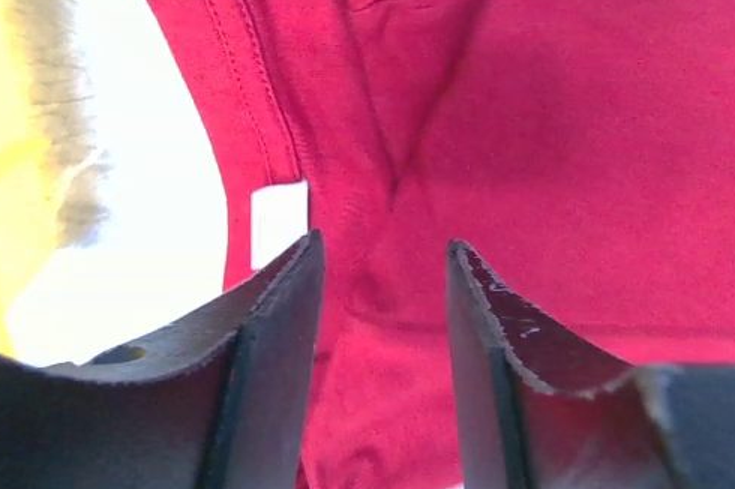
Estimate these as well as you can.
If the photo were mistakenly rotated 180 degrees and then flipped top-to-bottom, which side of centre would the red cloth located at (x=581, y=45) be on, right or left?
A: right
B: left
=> B
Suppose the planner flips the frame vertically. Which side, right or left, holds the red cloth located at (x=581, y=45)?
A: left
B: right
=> B
